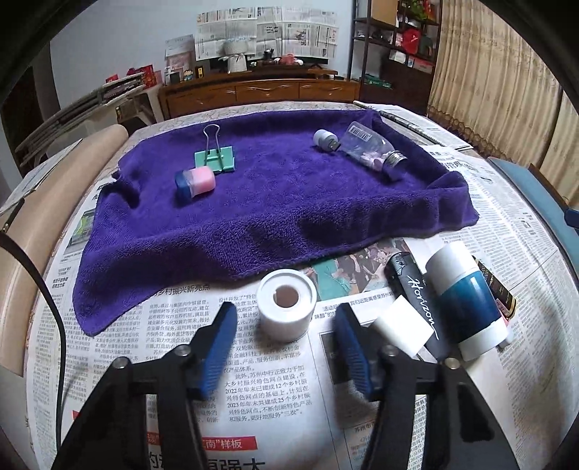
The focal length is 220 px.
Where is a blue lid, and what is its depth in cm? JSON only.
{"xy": [184, 191], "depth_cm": 17.2}
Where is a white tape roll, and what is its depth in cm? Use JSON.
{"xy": [286, 293], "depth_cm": 10.6}
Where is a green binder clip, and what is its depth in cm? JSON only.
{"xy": [220, 159], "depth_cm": 20.7}
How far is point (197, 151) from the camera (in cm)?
24.3
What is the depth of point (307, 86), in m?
1.583
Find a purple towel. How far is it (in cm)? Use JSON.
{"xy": [226, 234], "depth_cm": 11.8}
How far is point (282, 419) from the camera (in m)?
0.088
